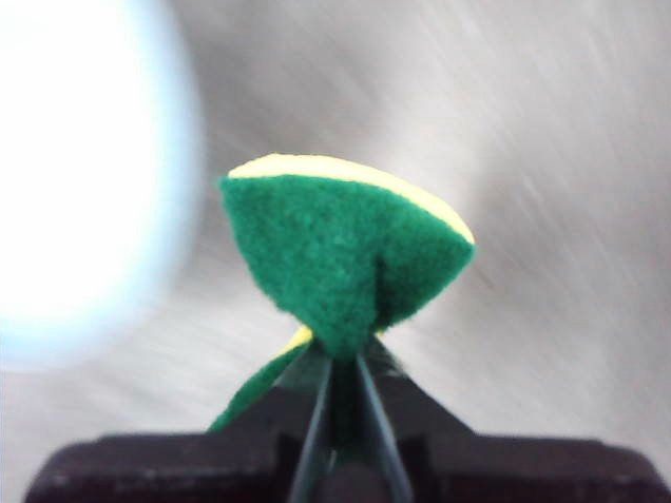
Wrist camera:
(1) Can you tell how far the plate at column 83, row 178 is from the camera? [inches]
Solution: 13.3 inches
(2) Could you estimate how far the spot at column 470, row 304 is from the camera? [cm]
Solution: 26.7 centimetres
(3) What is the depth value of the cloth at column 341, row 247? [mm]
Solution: 113 millimetres
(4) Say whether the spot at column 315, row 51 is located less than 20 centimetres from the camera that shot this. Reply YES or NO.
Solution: NO
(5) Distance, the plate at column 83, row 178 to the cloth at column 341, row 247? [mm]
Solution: 290 millimetres
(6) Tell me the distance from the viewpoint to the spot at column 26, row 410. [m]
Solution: 0.323 metres
